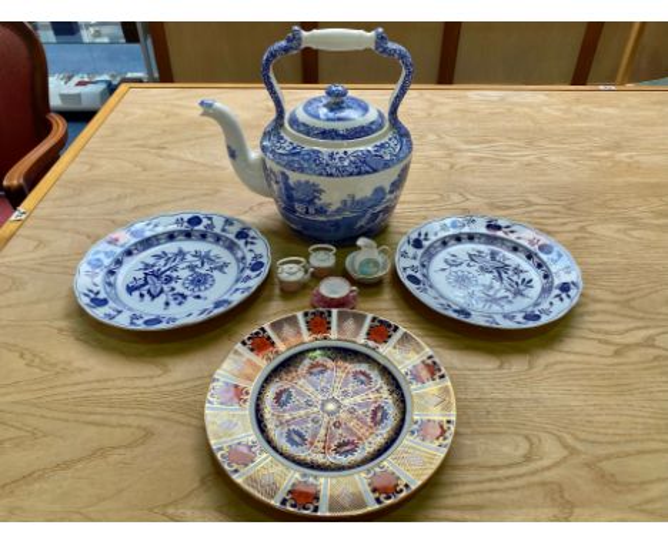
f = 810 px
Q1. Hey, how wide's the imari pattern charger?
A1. Roughly 27.0 centimetres.

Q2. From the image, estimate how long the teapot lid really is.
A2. Roughly 11.9 centimetres.

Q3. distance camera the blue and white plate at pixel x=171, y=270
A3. Roughly 105.9 centimetres.

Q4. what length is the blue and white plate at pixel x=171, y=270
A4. Roughly 25.8 centimetres.

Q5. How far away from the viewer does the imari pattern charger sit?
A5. Roughly 89.2 centimetres.

